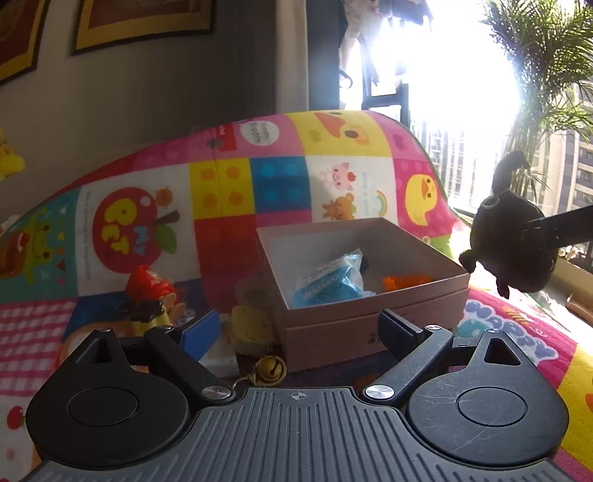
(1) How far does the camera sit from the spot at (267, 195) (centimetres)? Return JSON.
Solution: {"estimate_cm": 44.1}
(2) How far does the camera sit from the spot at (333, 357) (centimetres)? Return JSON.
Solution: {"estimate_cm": 22.8}
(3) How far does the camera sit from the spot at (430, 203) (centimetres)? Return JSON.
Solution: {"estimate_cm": 59.3}
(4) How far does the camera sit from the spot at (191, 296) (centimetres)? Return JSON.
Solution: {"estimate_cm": 33.5}
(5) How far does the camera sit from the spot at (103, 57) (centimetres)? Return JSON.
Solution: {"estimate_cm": 78.4}
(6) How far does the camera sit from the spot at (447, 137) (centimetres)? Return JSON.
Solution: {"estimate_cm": 214.4}
